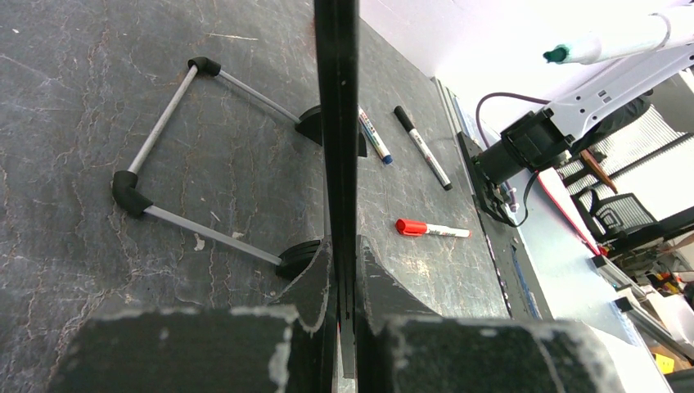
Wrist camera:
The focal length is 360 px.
Of the pair pixel (403, 363) and pixel (389, 294), the one farther out is pixel (389, 294).
The front-to-back separation from pixel (150, 47) back to pixel (508, 47) is 511 millimetres.
When pixel (69, 117) and pixel (586, 261) are compared by camera distance, the farther is pixel (586, 261).
The depth of pixel (426, 170) is 479 millimetres.
